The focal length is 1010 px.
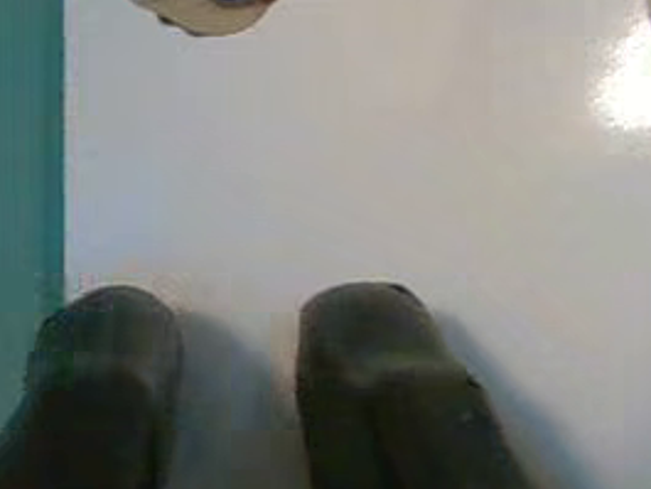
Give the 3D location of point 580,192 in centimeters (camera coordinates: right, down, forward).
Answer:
(2.5, -0.5, 10.6)

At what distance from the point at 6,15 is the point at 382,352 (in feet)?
0.272

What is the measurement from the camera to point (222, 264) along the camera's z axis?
0.116 metres

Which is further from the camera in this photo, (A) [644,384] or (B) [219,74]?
(B) [219,74]

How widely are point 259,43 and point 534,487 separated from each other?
0.229 ft

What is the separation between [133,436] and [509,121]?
0.057 metres

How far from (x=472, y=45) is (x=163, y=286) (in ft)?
0.145

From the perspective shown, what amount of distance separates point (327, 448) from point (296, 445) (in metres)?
0.019

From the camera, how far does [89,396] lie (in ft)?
0.246

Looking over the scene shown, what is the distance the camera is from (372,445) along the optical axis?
0.075m

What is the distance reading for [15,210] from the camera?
0.126 metres

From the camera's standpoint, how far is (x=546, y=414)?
0.099 metres

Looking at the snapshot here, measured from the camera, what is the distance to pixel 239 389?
4.30 inches

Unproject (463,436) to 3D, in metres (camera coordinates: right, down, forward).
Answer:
(0.010, 0.014, 0.075)

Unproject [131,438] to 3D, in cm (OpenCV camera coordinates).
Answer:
(-1.4, 1.4, 7.2)

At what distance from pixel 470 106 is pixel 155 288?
4.1 centimetres

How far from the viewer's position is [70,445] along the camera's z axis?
69 mm

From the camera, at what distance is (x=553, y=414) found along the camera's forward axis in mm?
99

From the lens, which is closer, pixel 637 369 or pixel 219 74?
pixel 637 369

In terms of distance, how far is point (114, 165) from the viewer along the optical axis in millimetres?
125
